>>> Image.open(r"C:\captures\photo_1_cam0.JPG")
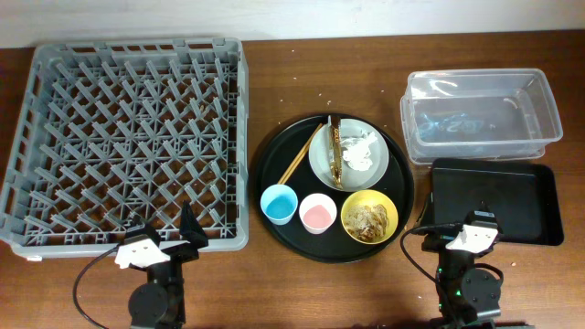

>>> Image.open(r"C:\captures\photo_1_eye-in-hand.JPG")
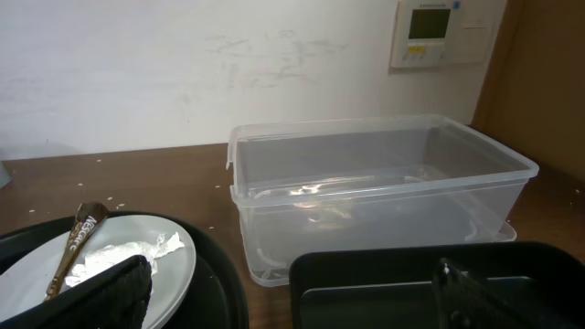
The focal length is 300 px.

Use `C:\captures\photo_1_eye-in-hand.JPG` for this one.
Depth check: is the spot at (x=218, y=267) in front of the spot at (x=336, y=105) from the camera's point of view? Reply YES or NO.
YES

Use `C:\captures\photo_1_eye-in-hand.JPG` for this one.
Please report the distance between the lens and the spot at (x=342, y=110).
25.0 inches

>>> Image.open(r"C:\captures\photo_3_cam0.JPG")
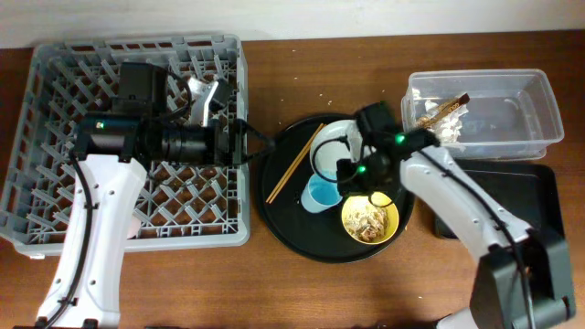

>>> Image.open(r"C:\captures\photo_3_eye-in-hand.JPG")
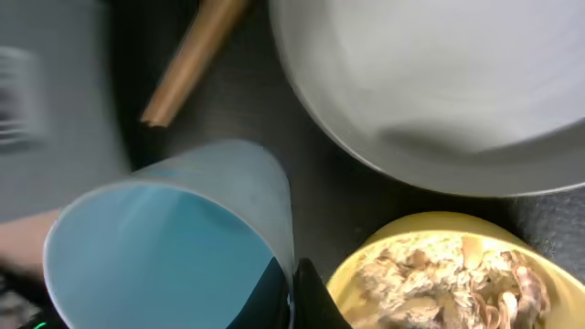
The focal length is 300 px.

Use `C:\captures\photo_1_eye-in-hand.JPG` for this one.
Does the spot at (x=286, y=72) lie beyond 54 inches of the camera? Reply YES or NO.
NO

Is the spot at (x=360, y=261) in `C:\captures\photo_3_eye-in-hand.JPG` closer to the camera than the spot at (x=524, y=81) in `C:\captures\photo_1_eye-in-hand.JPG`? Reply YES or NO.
YES

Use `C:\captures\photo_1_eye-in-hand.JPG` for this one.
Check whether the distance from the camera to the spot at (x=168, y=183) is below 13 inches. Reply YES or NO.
NO

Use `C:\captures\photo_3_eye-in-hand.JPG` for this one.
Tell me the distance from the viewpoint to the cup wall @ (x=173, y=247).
5.4 inches

